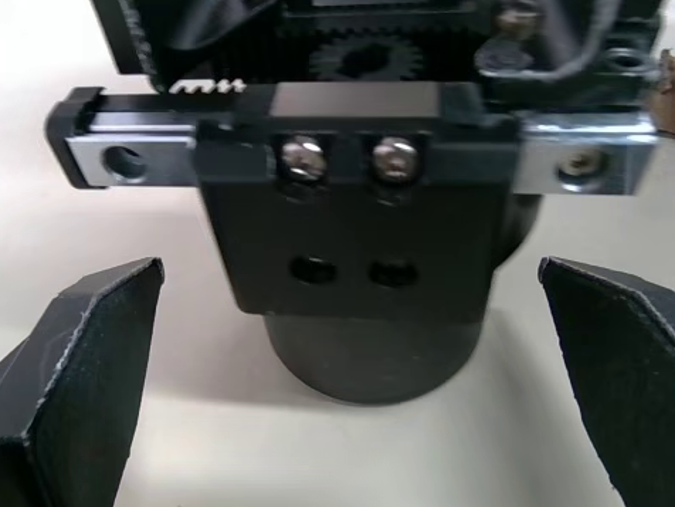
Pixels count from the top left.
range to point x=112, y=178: 8 cm
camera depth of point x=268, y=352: 12 cm
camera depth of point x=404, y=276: 8 cm
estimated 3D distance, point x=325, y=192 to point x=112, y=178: 3 cm
